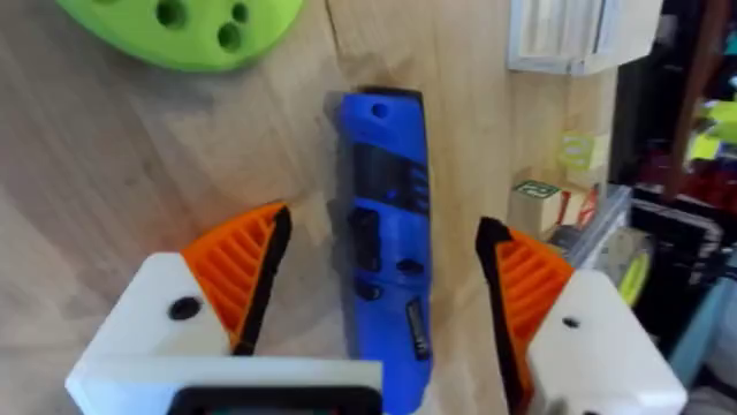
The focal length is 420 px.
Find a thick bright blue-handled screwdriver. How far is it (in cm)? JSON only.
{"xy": [386, 235], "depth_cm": 20.5}
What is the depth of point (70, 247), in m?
0.148
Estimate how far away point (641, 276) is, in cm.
47.9
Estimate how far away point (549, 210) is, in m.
0.331
